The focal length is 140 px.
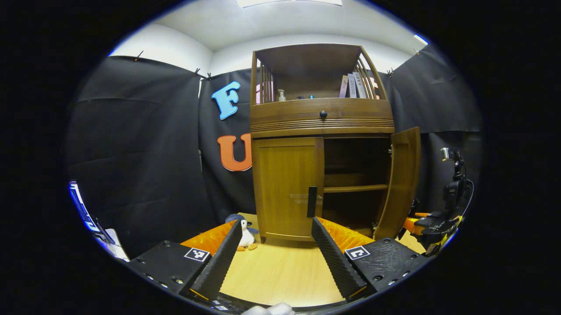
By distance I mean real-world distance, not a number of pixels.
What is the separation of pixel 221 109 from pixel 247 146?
1.322ft

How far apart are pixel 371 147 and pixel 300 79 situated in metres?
0.643

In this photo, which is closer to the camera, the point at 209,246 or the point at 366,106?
the point at 209,246

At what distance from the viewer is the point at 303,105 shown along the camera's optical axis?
464 mm

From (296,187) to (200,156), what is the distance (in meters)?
0.840

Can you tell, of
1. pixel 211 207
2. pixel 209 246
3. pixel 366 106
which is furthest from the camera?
pixel 211 207

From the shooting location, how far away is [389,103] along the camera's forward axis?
0.368 m

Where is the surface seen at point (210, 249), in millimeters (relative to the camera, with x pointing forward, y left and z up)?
(80, 54, -81)

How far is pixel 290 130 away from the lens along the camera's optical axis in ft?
1.584

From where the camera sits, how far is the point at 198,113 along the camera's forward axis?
937 millimetres

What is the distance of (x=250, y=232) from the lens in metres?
0.603

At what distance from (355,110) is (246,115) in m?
0.749

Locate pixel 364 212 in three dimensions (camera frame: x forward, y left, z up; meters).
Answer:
(0.635, -0.484, -0.343)

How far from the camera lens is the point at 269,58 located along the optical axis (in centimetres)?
57.3

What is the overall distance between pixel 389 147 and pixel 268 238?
76.7 cm

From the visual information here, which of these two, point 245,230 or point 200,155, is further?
point 200,155

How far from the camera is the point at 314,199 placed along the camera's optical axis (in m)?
0.470

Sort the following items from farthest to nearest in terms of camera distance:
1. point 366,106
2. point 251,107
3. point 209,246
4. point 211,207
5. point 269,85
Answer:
point 211,207, point 269,85, point 251,107, point 366,106, point 209,246

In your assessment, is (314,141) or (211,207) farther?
(211,207)

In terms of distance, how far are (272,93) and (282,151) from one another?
479 millimetres

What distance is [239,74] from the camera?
906 millimetres

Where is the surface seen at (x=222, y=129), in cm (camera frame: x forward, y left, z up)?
(96.8, 42.4, 25.5)

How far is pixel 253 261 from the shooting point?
0.461 m
